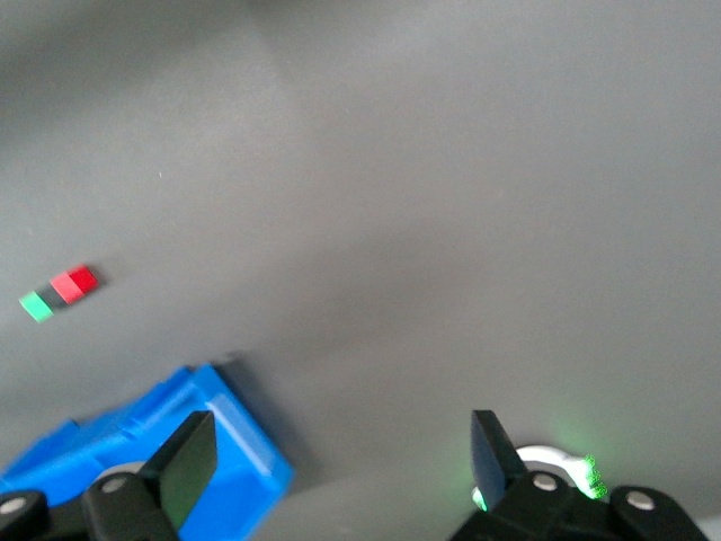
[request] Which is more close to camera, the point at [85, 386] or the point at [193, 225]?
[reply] The point at [193, 225].
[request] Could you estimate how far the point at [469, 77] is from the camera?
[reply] 51.1 cm.
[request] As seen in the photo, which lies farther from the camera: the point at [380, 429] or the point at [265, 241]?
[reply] The point at [380, 429].
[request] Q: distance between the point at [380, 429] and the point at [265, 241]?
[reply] 36.9 cm.
